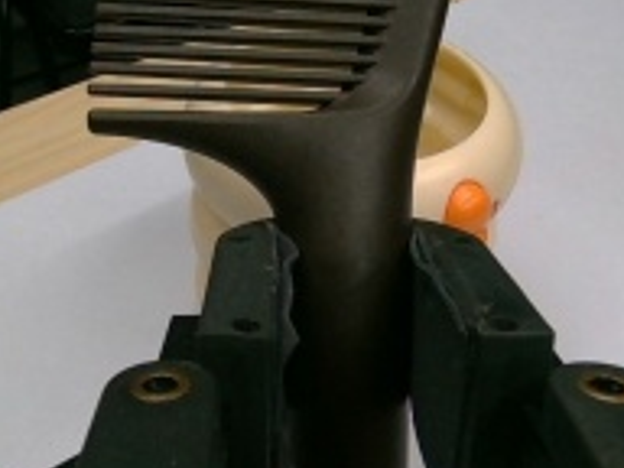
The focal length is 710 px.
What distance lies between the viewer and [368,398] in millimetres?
99

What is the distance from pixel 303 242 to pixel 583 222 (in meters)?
0.256

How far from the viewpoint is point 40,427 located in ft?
0.760

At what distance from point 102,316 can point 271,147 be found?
19.0 cm

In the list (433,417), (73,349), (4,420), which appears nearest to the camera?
(433,417)

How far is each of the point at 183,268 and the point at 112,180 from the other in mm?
68

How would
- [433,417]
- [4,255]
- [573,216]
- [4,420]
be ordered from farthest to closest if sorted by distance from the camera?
[573,216], [4,255], [4,420], [433,417]

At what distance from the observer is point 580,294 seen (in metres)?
0.292

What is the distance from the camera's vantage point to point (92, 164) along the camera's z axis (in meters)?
0.337

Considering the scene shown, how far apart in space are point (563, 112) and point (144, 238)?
237 millimetres

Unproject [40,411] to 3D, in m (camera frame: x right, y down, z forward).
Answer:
(-0.093, 0.061, 0.236)

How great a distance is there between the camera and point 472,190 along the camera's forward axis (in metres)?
0.189

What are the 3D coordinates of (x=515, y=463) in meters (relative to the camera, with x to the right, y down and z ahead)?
(0.023, 0.027, 0.080)

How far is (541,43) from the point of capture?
0.443m

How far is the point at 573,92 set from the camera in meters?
0.406

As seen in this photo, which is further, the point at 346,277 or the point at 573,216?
the point at 573,216

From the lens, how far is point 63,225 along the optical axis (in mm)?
304

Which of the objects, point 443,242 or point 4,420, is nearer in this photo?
point 443,242

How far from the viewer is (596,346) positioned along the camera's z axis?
0.892 feet

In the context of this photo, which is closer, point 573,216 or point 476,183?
point 476,183

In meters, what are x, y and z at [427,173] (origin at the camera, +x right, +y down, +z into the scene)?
(0.030, -0.015, 0.186)

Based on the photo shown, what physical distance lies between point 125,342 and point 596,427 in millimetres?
218

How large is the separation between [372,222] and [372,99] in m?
0.017
